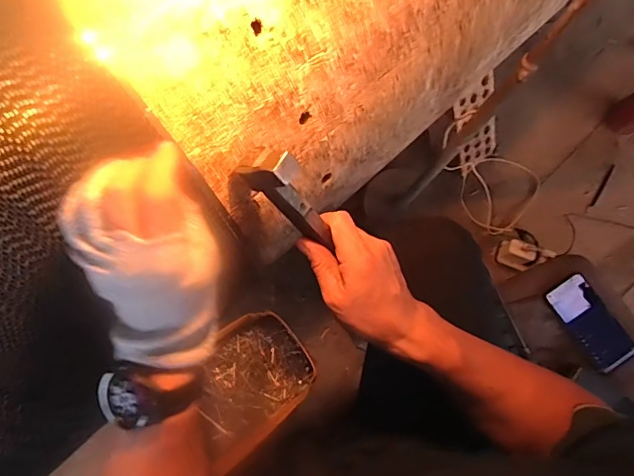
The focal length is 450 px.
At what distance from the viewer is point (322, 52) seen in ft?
1.328

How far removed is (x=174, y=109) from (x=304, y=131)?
0.416ft

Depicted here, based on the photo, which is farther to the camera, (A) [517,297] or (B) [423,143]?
(B) [423,143]

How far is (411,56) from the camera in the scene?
468 mm

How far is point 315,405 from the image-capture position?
883 millimetres

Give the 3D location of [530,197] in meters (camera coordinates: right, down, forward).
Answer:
(0.473, -0.089, 1.019)

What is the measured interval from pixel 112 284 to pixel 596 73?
122.5 centimetres

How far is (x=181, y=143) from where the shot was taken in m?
0.368

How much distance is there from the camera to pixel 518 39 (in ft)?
2.061

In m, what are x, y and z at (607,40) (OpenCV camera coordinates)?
(0.693, -0.471, 1.105)

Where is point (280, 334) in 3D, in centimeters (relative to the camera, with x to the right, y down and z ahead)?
(-4.6, 12.1, 56.6)

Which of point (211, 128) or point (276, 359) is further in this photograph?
point (276, 359)

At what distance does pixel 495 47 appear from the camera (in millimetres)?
579

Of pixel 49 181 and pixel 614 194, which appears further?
pixel 614 194

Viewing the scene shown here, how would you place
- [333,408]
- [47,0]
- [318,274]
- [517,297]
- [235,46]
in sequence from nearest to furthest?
[47,0] < [235,46] < [318,274] < [517,297] < [333,408]

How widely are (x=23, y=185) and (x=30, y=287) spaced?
8.0 centimetres

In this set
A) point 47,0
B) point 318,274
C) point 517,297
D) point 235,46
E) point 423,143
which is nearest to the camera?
point 47,0

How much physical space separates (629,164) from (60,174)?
1127 millimetres

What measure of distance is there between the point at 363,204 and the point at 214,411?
0.562 metres

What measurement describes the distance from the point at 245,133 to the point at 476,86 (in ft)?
1.949

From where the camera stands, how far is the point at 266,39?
0.376 meters

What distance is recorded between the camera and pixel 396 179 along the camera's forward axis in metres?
0.985

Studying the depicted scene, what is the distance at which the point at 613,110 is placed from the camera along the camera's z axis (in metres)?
1.037
